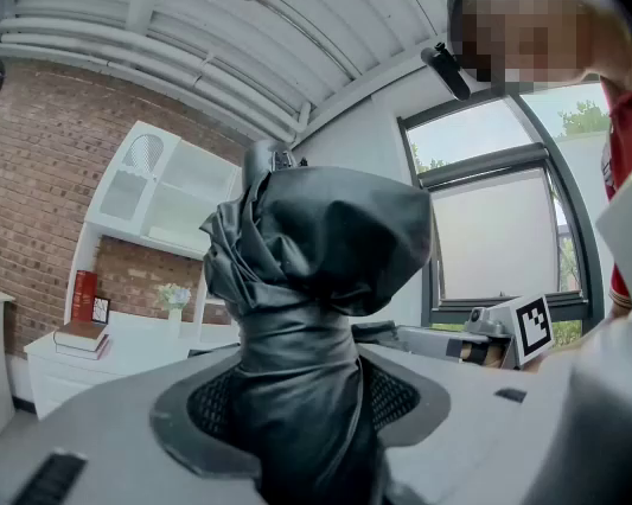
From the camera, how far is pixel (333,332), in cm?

Roughly 9.1 centimeters.

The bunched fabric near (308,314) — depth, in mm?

It's about 89 millimeters away.

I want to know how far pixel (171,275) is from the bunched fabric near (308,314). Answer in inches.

~51.1 inches

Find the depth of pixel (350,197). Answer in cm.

8.8 centimeters.

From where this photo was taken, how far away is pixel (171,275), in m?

Somewhere near 0.963 meters.

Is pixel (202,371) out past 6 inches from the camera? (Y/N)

N

